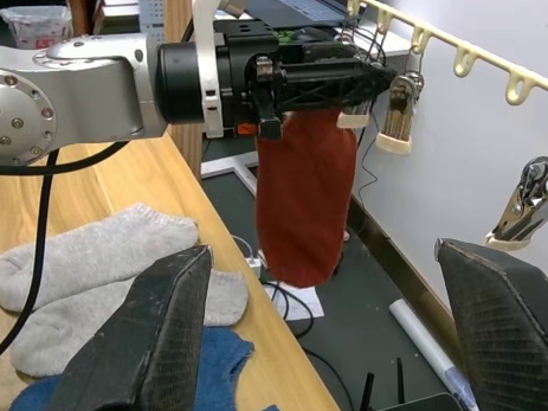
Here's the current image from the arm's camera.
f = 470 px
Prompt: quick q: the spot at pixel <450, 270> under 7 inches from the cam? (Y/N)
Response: Y

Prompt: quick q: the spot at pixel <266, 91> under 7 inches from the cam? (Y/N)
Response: N

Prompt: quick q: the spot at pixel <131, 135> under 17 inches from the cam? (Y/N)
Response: Y

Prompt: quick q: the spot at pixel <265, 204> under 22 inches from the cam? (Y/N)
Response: Y

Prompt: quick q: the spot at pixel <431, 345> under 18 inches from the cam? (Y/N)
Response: N

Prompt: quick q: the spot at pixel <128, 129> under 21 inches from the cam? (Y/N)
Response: Y

